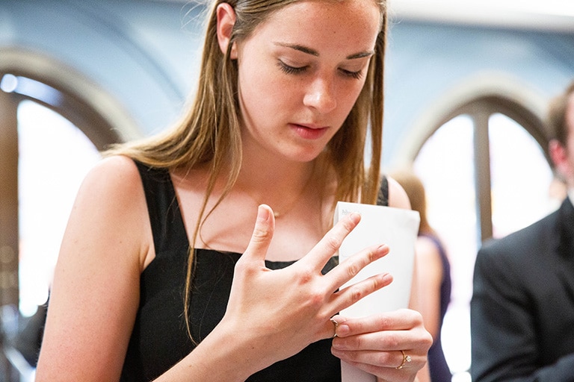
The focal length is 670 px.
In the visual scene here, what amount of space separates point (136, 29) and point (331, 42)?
406cm

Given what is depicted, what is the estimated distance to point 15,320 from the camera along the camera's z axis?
15.1 feet

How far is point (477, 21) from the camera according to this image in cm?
588

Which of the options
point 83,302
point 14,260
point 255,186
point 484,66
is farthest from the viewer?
point 484,66

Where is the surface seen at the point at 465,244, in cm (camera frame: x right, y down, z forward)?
(163, 49, 615)

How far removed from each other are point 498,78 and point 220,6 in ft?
16.8

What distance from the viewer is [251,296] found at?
40.6 inches

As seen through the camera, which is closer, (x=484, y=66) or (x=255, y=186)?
(x=255, y=186)

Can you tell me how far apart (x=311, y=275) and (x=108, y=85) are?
163 inches

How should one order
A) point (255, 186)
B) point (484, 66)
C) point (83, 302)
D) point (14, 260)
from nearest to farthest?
point (83, 302)
point (255, 186)
point (14, 260)
point (484, 66)

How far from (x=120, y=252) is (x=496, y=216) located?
5539 mm

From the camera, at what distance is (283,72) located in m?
1.20

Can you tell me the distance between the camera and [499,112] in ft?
20.2

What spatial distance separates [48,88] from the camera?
4.86 metres

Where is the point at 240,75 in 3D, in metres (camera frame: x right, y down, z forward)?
(-0.09, -0.22, 1.29)

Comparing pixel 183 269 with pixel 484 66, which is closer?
pixel 183 269

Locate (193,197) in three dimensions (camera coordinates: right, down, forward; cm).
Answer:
(-19, 1, 133)

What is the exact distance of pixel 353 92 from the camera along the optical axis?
4.16ft

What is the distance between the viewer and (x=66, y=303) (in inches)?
45.0

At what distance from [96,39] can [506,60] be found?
3579 mm

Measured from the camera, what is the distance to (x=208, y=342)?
1060 mm

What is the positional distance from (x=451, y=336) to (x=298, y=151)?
16.6ft

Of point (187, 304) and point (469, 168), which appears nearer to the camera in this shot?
point (187, 304)
